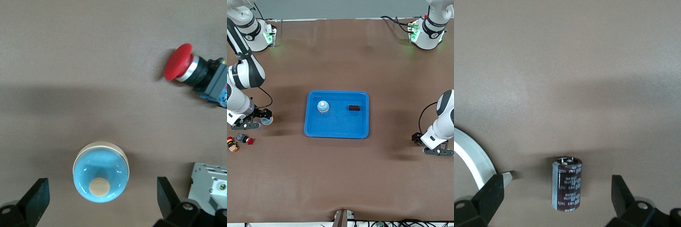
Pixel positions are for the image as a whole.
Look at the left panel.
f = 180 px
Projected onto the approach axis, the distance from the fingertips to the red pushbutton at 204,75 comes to 2 centimetres.
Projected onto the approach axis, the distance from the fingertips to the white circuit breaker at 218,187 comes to 1 centimetre.
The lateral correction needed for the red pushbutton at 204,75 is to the right.
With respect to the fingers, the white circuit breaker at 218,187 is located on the right.
